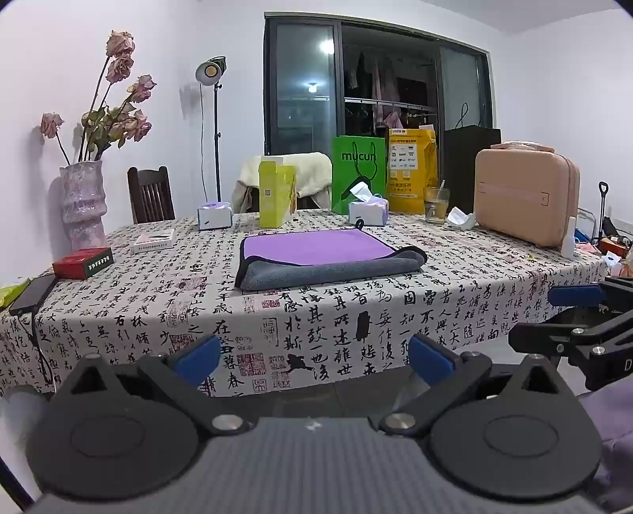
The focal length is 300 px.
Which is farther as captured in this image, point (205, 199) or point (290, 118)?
point (290, 118)

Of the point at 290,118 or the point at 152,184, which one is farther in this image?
the point at 290,118

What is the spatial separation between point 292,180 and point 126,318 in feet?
2.19

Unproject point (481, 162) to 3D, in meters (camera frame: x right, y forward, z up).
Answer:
(0.475, 0.714, 0.286)

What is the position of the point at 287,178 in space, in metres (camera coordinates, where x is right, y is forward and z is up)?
(-0.080, 0.828, 0.244)

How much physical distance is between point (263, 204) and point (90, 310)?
536 millimetres

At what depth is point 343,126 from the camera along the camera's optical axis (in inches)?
92.08

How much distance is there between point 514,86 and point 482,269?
128.10 inches

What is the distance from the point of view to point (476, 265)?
473 mm

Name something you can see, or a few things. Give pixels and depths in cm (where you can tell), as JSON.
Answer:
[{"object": "table", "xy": [455, 301], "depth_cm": 39.6}, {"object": "plain white wall", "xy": [158, 59], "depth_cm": 115.9}, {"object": "cream throw", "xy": [313, 174], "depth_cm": 173.5}, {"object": "dark-framed sliding glass door", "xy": [306, 85]}, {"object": "lit studio lamp", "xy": [212, 69], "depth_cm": 161.7}, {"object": "calligraphy tablecloth", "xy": [356, 312], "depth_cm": 36.7}]

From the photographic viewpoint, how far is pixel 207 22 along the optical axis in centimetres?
167.6

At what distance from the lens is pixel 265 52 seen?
1.99 metres

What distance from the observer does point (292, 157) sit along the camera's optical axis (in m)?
1.72

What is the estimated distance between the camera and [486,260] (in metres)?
0.50

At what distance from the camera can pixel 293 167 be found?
883 millimetres

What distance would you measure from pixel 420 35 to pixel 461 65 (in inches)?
22.10

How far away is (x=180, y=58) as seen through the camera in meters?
1.49

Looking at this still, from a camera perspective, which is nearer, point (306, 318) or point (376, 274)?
point (306, 318)
